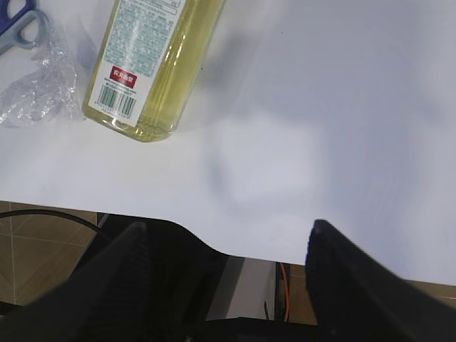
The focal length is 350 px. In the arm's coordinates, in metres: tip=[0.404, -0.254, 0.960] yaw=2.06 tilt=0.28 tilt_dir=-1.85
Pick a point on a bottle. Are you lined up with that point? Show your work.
Bottle: pixel (153, 63)
Going straight down, the gripper lands at: (265, 141)
Offset right in the picture ≈ -0.071 m
Offset up in the picture ≈ 0.059 m
Picture right, in the arm's axes = (cos(yaw), sin(yaw)) = (cos(2.06), sin(2.06)) = (-0.470, 0.883)
Picture up, in the arm's axes = (-sin(yaw), cos(yaw)) = (-0.883, -0.470)
Move = offset right * picture right + offset up * picture up = -0.071 * (-0.470, 0.883) + 0.059 * (-0.883, -0.470) = (-0.019, -0.090) m
New position = tip + move = (0.404, -0.254) + (-0.019, -0.090) = (0.385, -0.344) m
Length of the move = sqrt((-0.019)^2 + (-0.090)^2) = 0.092 m
Lined up (within 0.02 m)? 0.092 >= 0.02, so no
